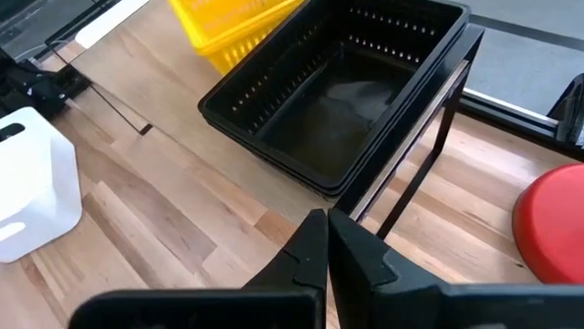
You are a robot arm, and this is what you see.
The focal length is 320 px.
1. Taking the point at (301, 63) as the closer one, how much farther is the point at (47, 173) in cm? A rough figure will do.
Just about 18 centimetres.
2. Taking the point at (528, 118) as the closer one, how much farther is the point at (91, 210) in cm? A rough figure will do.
Just about 10 centimetres.
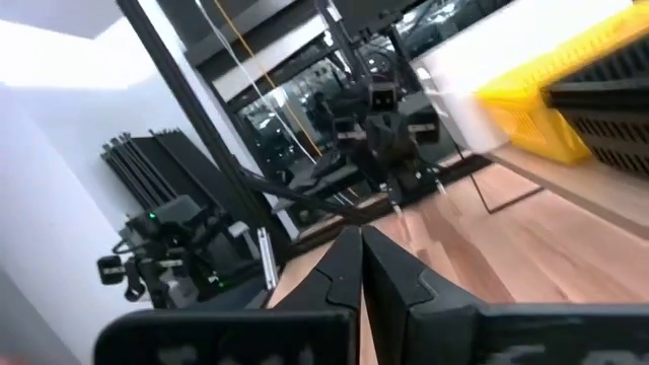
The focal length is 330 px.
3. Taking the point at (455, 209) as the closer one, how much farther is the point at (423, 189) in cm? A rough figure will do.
Just about 13 centimetres.
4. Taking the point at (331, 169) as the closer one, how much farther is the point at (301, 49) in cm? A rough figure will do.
Just about 239 centimetres.
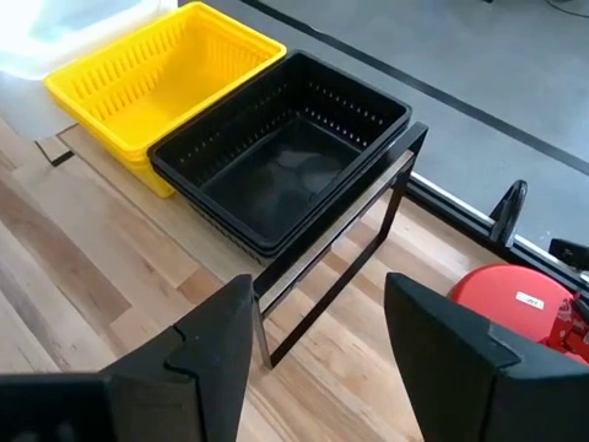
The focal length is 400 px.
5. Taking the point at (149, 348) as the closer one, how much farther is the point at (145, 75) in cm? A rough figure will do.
Just about 28 centimetres.
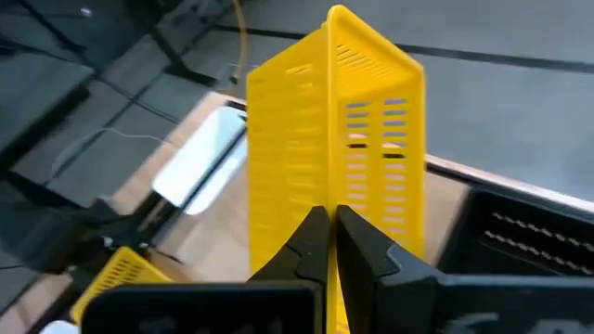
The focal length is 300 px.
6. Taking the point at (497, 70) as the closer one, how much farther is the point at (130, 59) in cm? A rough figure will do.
Just about 143 centimetres.
